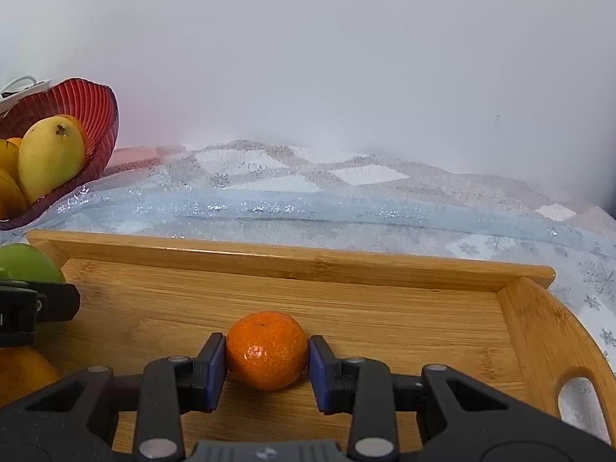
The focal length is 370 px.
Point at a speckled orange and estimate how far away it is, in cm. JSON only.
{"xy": [265, 344], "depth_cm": 13.2}
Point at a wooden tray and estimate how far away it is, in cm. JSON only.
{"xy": [154, 297], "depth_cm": 21.2}
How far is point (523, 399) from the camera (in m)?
0.141
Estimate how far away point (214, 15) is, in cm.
41.9
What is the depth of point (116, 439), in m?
0.126
